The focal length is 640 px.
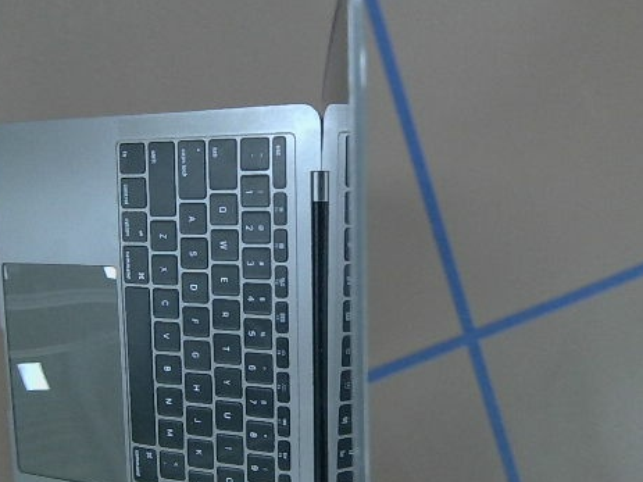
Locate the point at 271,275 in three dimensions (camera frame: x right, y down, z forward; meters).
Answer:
(-0.027, 0.019, 0.348)

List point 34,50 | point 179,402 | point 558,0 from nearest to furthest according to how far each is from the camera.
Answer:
1. point 179,402
2. point 34,50
3. point 558,0

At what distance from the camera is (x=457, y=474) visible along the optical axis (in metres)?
0.509

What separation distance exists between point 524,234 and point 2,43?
40.3cm

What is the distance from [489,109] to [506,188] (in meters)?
0.061

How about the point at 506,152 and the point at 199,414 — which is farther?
the point at 506,152

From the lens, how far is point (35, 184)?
368 mm

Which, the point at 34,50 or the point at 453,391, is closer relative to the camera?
the point at 34,50

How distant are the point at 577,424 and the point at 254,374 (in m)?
0.301

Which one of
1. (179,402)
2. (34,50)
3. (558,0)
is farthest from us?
(558,0)

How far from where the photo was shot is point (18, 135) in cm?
36.5

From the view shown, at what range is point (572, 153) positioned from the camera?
0.498 metres

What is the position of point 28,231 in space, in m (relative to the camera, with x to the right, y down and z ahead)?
(-0.169, -0.006, 0.371)

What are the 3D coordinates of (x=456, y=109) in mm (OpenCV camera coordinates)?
(101, -98, 488)

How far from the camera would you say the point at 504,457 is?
512 millimetres

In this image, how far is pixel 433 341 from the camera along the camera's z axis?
0.500 m

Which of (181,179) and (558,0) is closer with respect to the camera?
(181,179)

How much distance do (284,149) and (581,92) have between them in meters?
0.273

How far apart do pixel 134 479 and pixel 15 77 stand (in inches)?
11.11

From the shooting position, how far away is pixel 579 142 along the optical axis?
49.9 cm

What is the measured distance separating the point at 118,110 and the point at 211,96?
6.5cm

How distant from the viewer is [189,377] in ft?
1.199

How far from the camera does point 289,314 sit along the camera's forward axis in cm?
34.8
